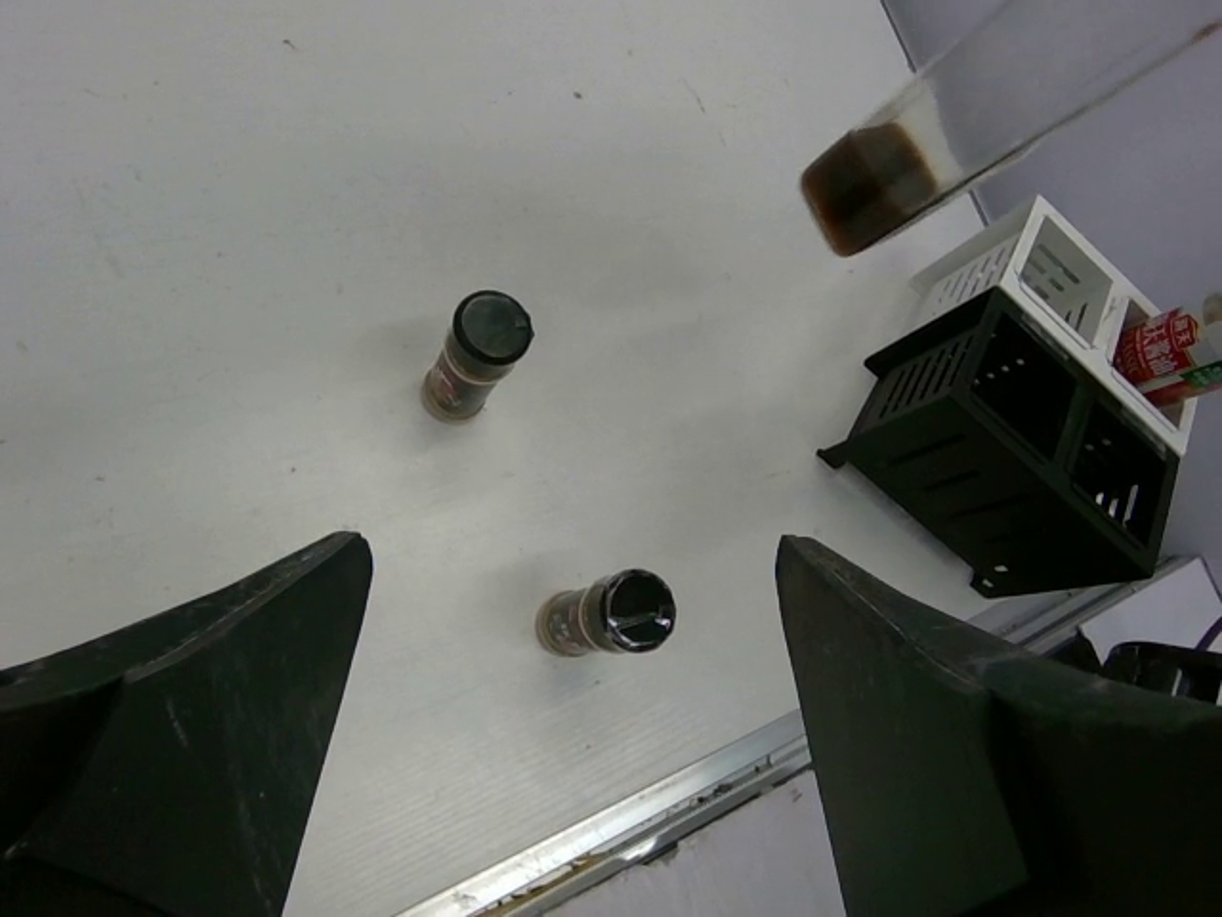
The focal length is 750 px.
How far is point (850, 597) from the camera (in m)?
0.110
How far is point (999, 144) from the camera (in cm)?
31.4
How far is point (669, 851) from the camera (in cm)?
44.7
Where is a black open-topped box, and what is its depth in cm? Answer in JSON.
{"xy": [986, 430], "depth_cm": 46.1}
